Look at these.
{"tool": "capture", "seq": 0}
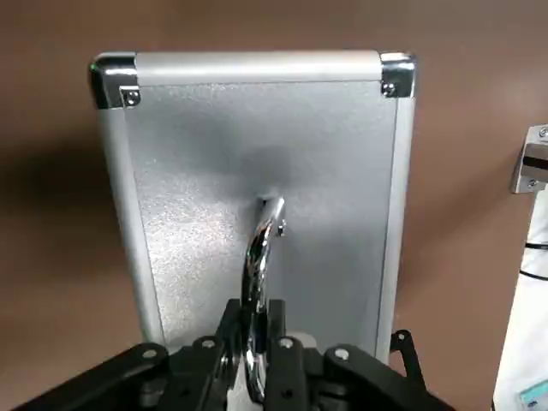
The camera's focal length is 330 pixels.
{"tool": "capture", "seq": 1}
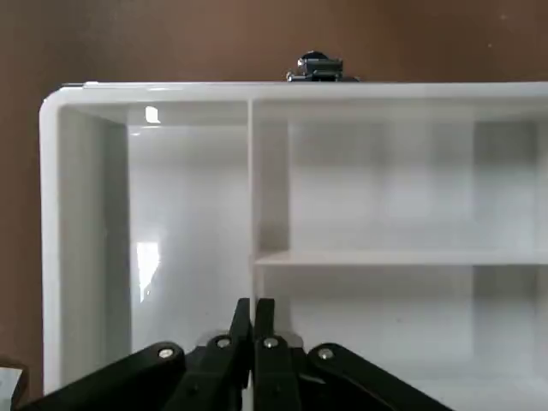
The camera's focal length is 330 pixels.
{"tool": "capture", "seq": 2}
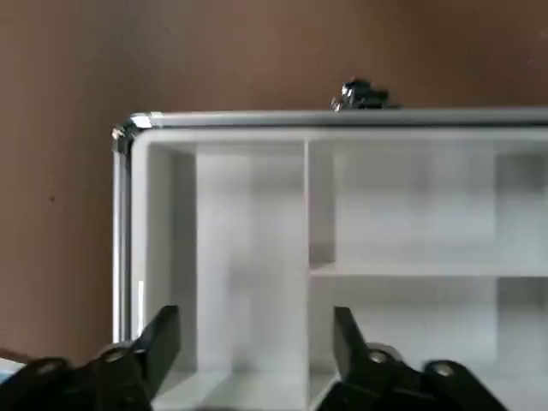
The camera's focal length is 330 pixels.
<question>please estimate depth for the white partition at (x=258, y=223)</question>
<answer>20.8 centimetres.</answer>
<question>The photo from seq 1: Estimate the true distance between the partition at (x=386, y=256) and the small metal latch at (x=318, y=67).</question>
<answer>9.9 centimetres.</answer>
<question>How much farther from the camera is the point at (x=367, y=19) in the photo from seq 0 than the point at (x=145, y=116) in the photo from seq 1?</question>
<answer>14.2 centimetres.</answer>
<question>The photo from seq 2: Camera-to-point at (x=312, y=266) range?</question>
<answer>20.9 centimetres.</answer>
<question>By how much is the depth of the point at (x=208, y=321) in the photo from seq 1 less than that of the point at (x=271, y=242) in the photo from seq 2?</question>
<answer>3.8 centimetres.</answer>
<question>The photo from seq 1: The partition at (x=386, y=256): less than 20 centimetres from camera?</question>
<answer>Yep.</answer>
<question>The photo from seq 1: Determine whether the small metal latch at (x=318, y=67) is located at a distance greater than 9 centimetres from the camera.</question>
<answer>Yep.</answer>
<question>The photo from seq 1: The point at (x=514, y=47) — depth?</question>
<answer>27.1 centimetres.</answer>
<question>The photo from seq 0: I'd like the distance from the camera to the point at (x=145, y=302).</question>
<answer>17.8 centimetres.</answer>
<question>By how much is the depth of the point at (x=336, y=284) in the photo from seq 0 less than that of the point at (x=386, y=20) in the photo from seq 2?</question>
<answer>7.8 centimetres.</answer>
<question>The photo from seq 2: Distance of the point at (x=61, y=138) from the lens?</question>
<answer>28.3 centimetres.</answer>
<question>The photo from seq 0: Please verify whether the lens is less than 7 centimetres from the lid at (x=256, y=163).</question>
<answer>Nope.</answer>
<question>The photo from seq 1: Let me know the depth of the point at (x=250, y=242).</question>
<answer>16.3 centimetres.</answer>
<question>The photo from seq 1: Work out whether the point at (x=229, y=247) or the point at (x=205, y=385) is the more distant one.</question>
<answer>The point at (x=229, y=247).</answer>
